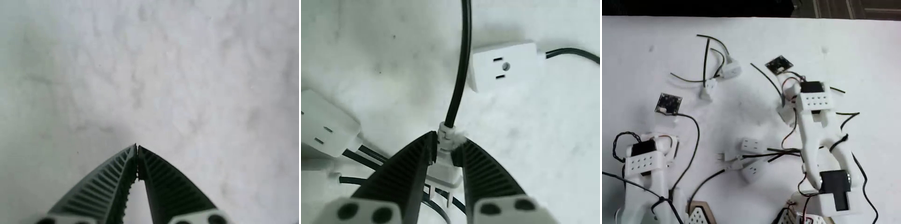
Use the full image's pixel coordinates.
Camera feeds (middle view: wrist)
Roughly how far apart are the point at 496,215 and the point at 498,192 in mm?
15

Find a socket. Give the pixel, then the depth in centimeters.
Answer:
[504, 65], 14.6 centimeters

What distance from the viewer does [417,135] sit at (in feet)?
0.577

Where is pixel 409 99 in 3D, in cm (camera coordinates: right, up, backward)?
(-3.5, 1.0, -16.6)

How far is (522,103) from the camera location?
0.568 feet

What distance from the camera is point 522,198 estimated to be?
0.255 ft

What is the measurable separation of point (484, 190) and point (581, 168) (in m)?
0.154

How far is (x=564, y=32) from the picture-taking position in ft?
0.517

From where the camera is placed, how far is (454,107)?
0.121 m

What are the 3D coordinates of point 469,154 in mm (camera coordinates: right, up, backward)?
(8, -23, -114)

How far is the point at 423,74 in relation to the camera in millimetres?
160

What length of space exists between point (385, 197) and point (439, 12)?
0.404 ft

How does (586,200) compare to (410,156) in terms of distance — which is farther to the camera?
(586,200)

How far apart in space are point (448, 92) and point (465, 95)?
1.4cm

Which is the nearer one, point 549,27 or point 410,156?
point 410,156

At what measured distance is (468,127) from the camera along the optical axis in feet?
0.580

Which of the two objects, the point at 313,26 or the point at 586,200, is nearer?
the point at 313,26

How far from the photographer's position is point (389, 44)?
0.498 ft
